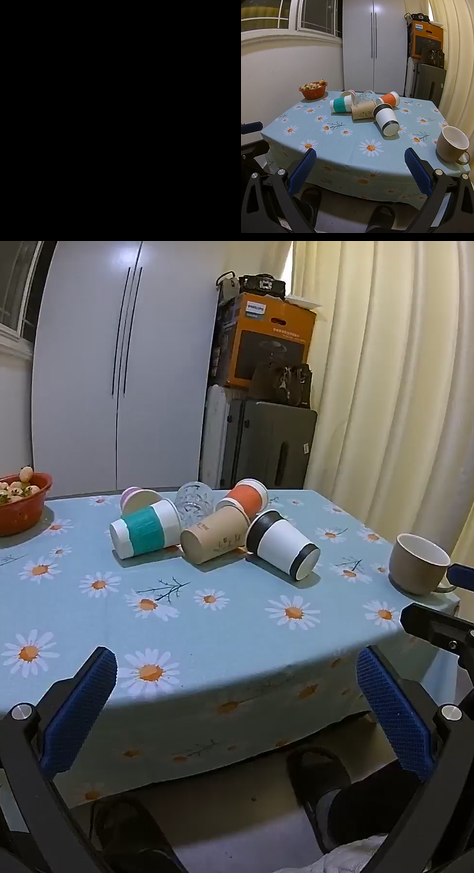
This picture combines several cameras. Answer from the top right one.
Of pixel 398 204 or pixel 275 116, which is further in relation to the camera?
pixel 275 116

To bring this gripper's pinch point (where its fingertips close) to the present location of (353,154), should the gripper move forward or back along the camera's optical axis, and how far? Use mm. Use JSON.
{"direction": "forward", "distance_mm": 145}

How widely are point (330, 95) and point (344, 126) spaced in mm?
340

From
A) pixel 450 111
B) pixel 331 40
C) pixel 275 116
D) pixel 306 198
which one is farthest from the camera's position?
pixel 331 40

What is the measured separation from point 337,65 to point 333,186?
5.369 ft

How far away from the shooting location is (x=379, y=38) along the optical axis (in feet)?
4.277

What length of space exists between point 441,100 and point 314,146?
53.77 inches

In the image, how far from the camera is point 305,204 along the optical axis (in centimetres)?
36.4

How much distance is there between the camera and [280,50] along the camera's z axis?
57.4 cm

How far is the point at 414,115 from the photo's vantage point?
1.418ft

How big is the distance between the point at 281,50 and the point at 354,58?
1.189 m

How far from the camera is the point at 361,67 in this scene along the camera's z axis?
162.2cm

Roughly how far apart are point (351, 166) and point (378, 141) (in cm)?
11.2

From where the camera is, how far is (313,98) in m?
0.606

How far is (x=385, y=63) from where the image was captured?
148.9 centimetres

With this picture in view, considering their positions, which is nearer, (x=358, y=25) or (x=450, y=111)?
(x=450, y=111)

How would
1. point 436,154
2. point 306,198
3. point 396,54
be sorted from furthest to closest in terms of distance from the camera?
1. point 396,54
2. point 306,198
3. point 436,154

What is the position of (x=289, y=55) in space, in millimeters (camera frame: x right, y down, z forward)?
(-563, -503, 674)

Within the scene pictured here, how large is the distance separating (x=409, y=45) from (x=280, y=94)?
1.683m

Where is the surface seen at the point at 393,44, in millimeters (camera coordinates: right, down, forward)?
(524, -1066, 1294)

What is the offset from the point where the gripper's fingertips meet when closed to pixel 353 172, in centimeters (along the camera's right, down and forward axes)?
(-1.5, 10.1, 12.2)

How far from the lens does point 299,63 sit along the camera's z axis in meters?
0.827

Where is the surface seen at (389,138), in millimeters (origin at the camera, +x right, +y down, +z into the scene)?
(99, 68, 320)

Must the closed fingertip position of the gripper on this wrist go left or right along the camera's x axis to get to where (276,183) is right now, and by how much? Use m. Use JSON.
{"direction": "left", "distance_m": 0.061}

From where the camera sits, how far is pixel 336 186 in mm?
342

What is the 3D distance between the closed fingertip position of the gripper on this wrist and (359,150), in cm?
16.5
